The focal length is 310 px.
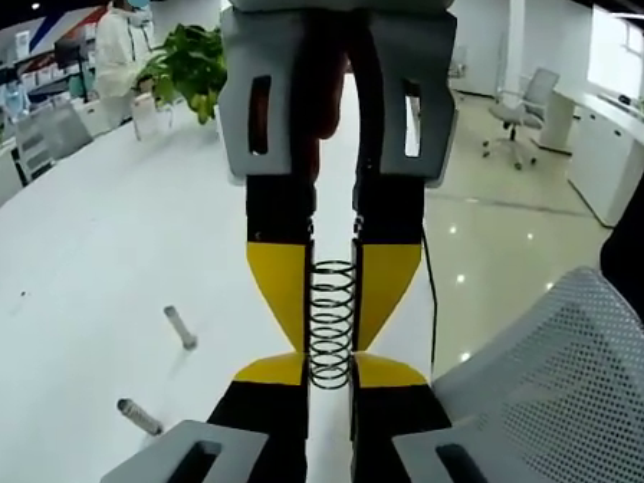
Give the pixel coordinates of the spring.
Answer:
(331, 328)

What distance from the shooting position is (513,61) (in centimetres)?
305.4

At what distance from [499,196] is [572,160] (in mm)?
968

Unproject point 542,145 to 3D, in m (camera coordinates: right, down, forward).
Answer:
(2.464, -1.016, 2.622)

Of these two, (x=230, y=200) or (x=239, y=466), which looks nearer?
(x=239, y=466)

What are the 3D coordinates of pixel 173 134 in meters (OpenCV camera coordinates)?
(-0.481, -0.332, 0.849)

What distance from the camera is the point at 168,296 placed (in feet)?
1.101

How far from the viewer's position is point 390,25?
0.082m

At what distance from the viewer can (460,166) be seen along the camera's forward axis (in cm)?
240.7

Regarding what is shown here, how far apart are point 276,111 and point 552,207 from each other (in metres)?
2.482

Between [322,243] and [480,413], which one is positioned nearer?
[480,413]

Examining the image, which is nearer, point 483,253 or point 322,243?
point 322,243

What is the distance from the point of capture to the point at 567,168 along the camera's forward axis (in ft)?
7.676

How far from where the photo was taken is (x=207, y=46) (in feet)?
1.940

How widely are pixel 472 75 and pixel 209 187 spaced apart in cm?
529.8

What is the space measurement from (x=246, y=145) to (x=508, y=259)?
5.760ft

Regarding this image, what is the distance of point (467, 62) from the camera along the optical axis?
405.0 centimetres

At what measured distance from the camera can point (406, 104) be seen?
0.092m
